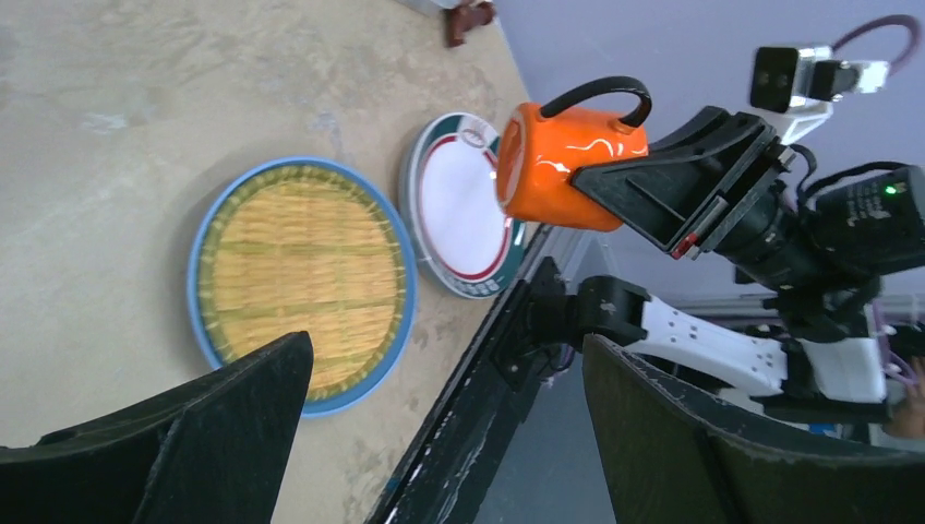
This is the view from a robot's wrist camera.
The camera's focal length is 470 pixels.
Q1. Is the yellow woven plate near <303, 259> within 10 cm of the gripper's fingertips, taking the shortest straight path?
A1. no

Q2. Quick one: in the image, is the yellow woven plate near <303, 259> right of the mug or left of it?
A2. left

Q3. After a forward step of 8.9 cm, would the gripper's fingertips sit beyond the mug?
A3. no

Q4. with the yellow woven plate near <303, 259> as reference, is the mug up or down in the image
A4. up

